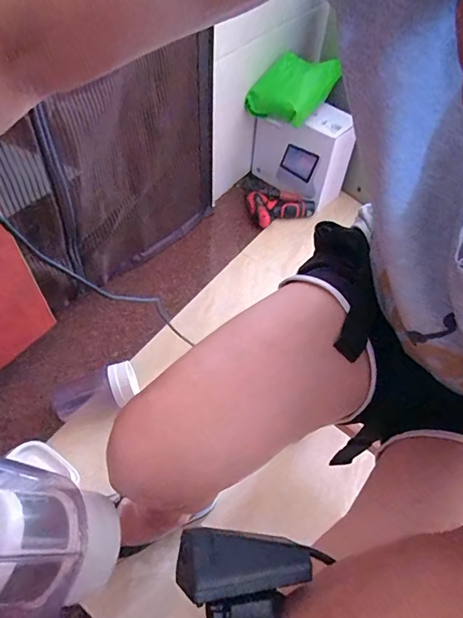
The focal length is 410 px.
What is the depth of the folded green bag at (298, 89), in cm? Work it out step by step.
Edge pixels: (247, 111), (338, 60)
Actual span ≈ 28.6 cm
Span in pixels = √((338 − 247)² + (111 − 60)²) = 104 px
Depth = focal length × actual span / span in pixels = 410 × 28.6 / 104 = 112.8 cm
